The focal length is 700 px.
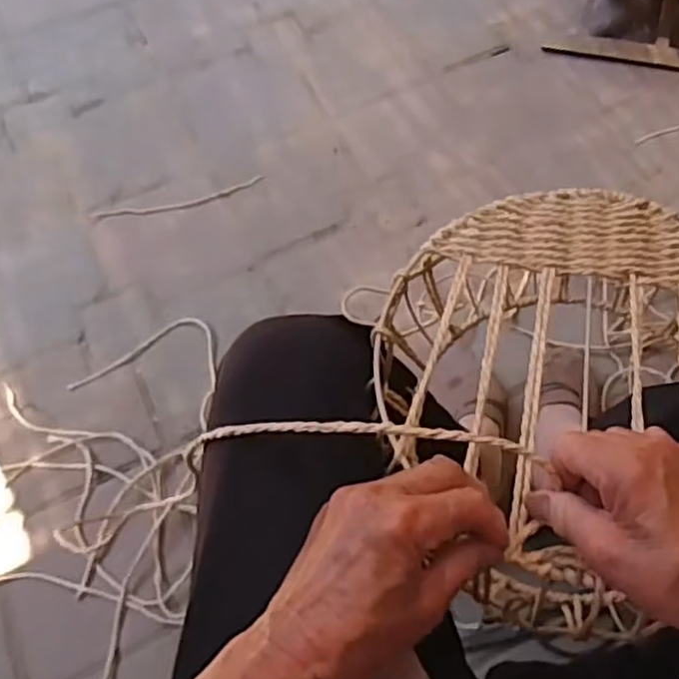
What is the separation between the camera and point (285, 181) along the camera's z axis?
3.715 feet

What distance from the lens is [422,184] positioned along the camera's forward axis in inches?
43.70

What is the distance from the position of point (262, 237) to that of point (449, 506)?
79.5cm

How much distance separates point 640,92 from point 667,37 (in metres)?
0.12

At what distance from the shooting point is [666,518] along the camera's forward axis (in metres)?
0.30

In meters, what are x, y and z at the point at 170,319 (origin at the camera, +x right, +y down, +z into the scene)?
(-0.221, -0.033, 1.051)

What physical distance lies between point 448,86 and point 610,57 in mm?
299

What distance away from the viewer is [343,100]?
1209 millimetres

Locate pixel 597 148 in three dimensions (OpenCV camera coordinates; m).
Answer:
(0.439, -0.327, 1.116)

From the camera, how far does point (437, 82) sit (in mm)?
1214

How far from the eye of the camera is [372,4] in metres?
1.32

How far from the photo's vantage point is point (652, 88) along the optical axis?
1.14 m

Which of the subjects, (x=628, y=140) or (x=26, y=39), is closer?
(x=628, y=140)

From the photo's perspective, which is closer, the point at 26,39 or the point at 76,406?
the point at 76,406

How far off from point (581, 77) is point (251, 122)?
57.7cm

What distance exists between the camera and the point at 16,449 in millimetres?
985

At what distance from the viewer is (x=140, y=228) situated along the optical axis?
1.12 m

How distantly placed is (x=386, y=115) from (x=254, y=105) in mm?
222

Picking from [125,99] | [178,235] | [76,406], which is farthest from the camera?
[125,99]

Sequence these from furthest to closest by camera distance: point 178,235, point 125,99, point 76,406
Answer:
point 125,99 > point 178,235 > point 76,406

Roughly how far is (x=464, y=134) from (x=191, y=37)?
0.52 m

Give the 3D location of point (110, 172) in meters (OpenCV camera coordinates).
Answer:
(-0.339, -0.265, 1.177)

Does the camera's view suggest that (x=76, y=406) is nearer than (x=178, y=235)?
Yes
